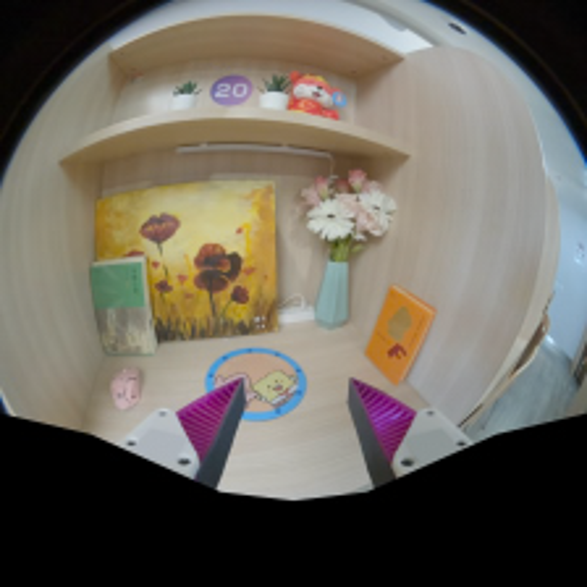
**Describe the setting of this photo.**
It is a desk nook with a shelf above it, decorated with a painting, flowers and books.

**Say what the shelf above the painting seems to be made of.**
The shelf seems to be made of light-coloured wood or a wood-effect board.

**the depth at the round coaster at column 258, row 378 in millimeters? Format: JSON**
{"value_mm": 466}

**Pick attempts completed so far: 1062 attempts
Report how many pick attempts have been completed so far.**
So far, 1062 pick attempts have been completed.

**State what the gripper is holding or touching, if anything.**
Nothing

